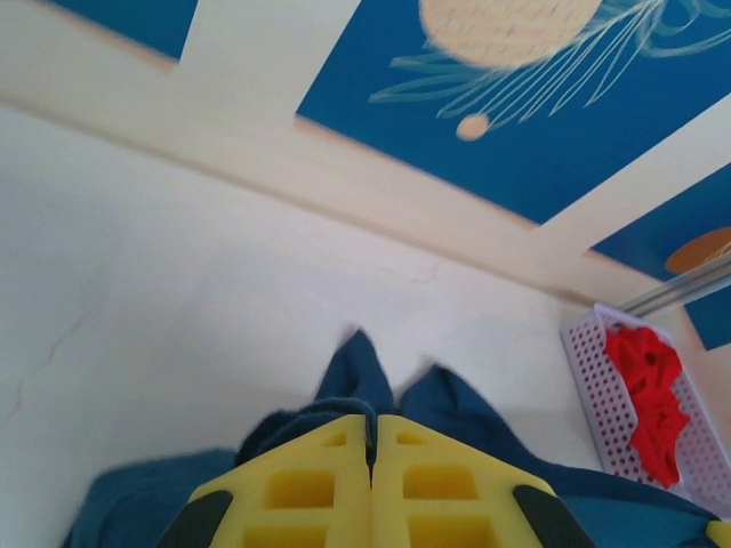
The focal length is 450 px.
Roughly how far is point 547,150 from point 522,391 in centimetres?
34.9

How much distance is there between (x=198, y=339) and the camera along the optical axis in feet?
1.443

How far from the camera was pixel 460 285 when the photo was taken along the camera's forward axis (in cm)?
71.7

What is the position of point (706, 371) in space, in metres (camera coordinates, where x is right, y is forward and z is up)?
(0.620, 0.810, -0.179)

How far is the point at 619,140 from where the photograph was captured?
1.822 ft

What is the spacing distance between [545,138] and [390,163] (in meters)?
0.192

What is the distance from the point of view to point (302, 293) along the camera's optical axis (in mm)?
537

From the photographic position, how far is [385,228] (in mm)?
668

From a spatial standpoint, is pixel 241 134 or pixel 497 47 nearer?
pixel 497 47

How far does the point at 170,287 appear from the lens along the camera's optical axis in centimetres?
45.1

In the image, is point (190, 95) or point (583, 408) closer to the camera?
point (190, 95)

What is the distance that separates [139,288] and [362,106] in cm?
29.7

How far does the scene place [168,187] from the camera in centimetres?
50.8

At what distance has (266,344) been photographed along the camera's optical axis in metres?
0.478

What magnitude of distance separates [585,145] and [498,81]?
0.164m

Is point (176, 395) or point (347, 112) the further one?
point (347, 112)

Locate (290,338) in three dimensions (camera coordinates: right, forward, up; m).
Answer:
(-0.084, 0.498, -0.072)

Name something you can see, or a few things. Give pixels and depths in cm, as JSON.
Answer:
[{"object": "basket", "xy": [605, 400], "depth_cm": 70.0}]
